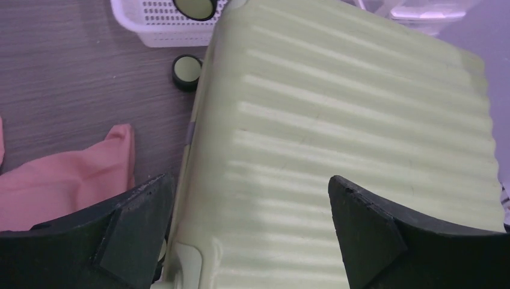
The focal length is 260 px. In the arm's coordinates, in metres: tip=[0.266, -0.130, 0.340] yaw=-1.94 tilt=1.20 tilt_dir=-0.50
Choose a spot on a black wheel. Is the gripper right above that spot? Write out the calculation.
Black wheel: at (201, 12)
Spot straight below the gripper: (222, 194)
Gap right in the image: about -0.027 m
Gap up in the image: about 0.224 m
Image right, in the arm's axes = (cos(yaw), sin(yaw)) = (cos(-1.94), sin(-1.94)) = (-0.361, -0.933)
Image up, in the arm's axes = (-sin(yaw), cos(yaw)) = (0.933, -0.361)
Move = gap right * image right + gap up * image up = -0.027 * (-0.361, -0.933) + 0.224 * (0.933, -0.361) = (0.219, -0.056) m
New position = tip + move = (0.266, -0.130) + (0.219, -0.056) = (0.485, -0.186) m
Distance to move = sqrt(0.219^2 + (-0.056)^2) = 0.226 m
Lined up (within 0.02 m)? 0.226 >= 0.02, so no
